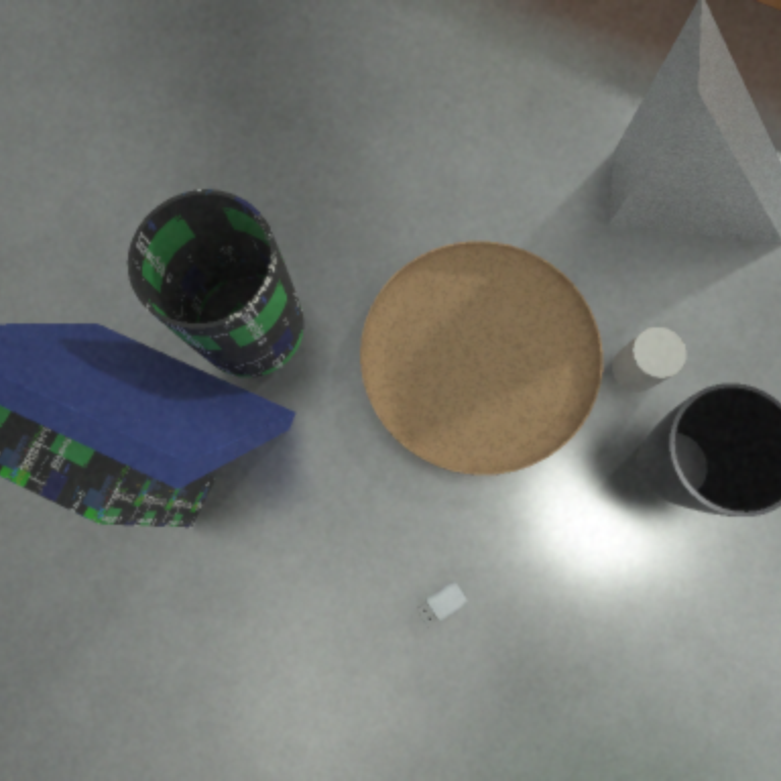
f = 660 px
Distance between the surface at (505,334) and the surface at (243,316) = 212 mm
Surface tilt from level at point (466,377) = 0°
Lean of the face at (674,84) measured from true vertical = 0°
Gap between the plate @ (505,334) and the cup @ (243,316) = 47 mm
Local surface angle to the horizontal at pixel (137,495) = 90°
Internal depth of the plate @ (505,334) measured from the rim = 17 mm
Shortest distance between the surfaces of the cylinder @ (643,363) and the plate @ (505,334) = 13 mm
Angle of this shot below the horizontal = 78°
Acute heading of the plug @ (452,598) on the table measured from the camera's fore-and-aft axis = 61°
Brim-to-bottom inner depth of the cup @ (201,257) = 125 mm
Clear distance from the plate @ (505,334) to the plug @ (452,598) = 76 mm
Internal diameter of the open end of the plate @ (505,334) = 175 mm
